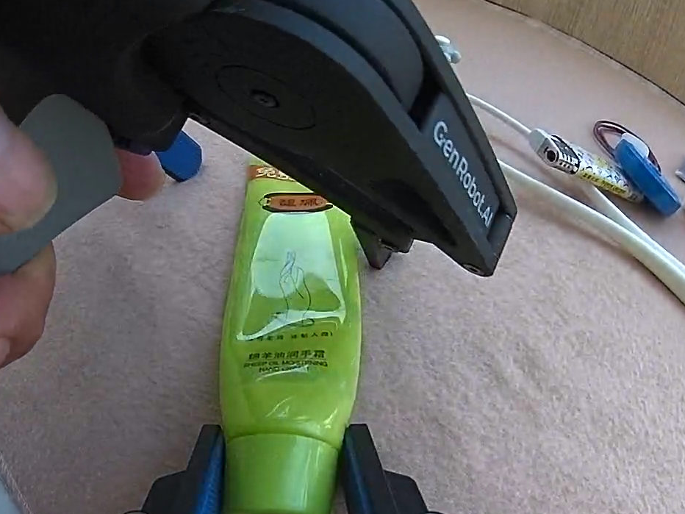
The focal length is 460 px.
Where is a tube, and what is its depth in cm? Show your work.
Pixel: (292, 312)
Endpoints: (220, 343), (361, 355)
Apparent size = √((361 − 220)² + (355 − 343)²) = 142 px
True size ≈ 4.0 cm
Distance from the camera = focal length × true size ÷ apparent size = 460 × 4.0 ÷ 142 = 13.0 cm
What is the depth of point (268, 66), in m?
0.06
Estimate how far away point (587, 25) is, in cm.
32.6
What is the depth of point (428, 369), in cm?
14.6
